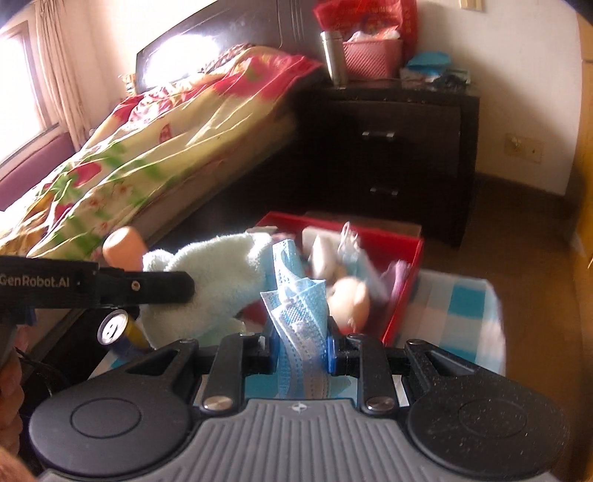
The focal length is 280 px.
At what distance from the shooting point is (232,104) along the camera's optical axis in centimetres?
70.4

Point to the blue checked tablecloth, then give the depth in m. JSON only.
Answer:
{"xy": [463, 308], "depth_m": 0.345}

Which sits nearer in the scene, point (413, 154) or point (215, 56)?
point (413, 154)

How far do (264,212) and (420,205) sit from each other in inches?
18.21

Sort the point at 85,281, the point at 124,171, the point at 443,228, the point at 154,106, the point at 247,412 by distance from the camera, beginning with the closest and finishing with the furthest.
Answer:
1. the point at 247,412
2. the point at 85,281
3. the point at 124,171
4. the point at 443,228
5. the point at 154,106

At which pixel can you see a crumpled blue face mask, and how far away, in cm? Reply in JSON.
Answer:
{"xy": [297, 315], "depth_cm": 11.6}

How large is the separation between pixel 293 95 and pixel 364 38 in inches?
12.28

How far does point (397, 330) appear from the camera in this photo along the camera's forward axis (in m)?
0.334

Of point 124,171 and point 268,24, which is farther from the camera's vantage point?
point 268,24

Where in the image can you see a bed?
(130,156)

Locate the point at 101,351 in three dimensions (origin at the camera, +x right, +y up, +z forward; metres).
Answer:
(-0.384, -0.181, 0.414)

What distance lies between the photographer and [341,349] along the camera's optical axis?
0.312ft

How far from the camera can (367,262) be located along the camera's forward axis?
1.115ft

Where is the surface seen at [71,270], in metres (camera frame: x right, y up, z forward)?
(-0.143, -0.008, 0.131)

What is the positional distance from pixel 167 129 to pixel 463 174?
0.836 meters

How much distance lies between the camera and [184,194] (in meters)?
0.556

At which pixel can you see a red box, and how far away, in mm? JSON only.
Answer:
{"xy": [404, 293], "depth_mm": 315}

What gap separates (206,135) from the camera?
24.13 inches

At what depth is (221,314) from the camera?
19.0cm

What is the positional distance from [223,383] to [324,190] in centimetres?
91.4

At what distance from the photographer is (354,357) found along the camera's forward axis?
0.088 meters
